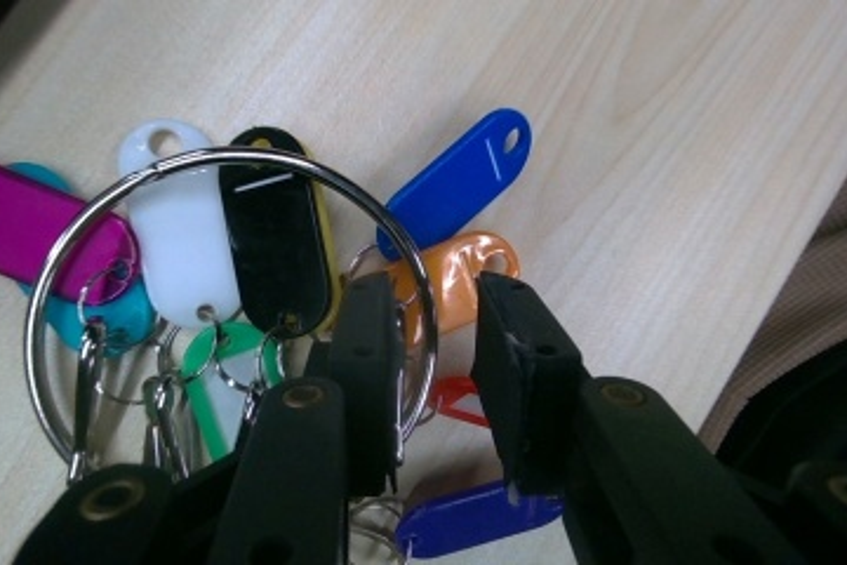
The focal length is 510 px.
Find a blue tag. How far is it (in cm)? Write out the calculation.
Pixel: (457, 177)
Edges: (446, 153), (488, 201)
Span in pixels = sqrt((488 - 446)^2 + (201 - 153)^2) = 64 px
Physical span: about 1.5 cm
Depth = focal length * physical span / span in pixels = 510 * 1.5 / 64 = 12.0 cm
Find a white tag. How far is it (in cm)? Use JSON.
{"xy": [175, 236], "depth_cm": 11.3}
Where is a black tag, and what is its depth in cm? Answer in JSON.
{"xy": [276, 253], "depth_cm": 11.3}
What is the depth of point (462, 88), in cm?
13.1
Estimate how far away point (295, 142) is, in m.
0.113
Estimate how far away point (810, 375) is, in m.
0.200
